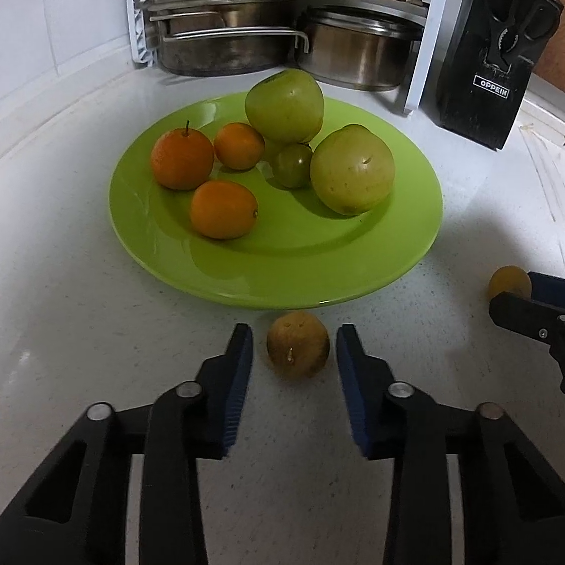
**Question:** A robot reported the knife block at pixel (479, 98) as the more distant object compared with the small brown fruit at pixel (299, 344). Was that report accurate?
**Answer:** yes

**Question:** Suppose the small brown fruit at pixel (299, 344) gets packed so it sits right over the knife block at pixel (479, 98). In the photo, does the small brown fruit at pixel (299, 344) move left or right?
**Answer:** right

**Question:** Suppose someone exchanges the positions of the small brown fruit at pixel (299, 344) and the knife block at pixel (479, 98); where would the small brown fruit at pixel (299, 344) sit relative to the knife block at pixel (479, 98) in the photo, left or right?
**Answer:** right

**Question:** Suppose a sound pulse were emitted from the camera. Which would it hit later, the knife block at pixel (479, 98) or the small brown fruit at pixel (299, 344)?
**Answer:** the knife block

